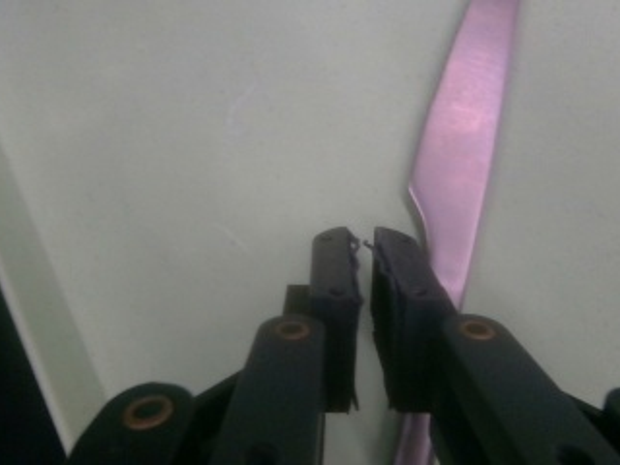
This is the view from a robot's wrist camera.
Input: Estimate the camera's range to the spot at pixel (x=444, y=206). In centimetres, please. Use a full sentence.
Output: The depth of the spot at pixel (x=444, y=206) is 12.0 cm.
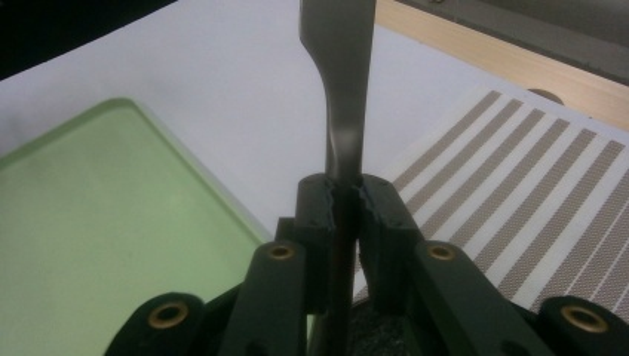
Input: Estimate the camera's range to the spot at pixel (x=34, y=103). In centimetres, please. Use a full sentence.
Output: The depth of the spot at pixel (x=34, y=103) is 42.0 cm.
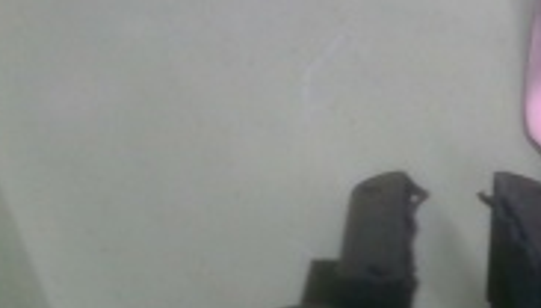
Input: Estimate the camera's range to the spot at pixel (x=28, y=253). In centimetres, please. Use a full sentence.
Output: The depth of the spot at pixel (x=28, y=253) is 15.4 cm.
